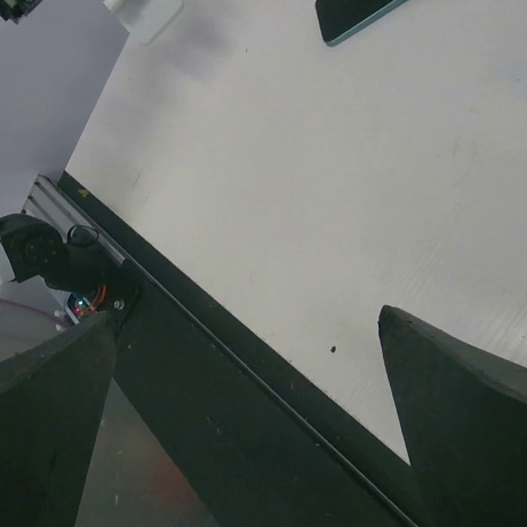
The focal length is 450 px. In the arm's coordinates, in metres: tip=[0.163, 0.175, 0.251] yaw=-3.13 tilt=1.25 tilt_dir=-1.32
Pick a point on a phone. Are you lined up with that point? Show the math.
Phone: at (348, 8)
Spot straight below the gripper: (442, 361)
Error right in the picture ≈ -0.047 m
Error up in the picture ≈ 0.359 m
Picture right, in the arm's axes = (cos(yaw), sin(yaw)) = (cos(-3.13), sin(-3.13)) = (-1.000, -0.012)
Picture up, in the arm's axes = (-sin(yaw), cos(yaw)) = (0.012, -1.000)
Move = error right · picture right + error up · picture up = -0.047 · (-1.000, -0.012) + 0.359 · (0.012, -1.000) = (0.051, -0.358) m
New position = tip + move = (0.163, 0.175) + (0.051, -0.358) = (0.214, -0.183) m
Distance to move = √(0.051² + (-0.358)²) = 0.362 m
Lined up (within 0.02 m)? 0.362 ≥ 0.02, so no
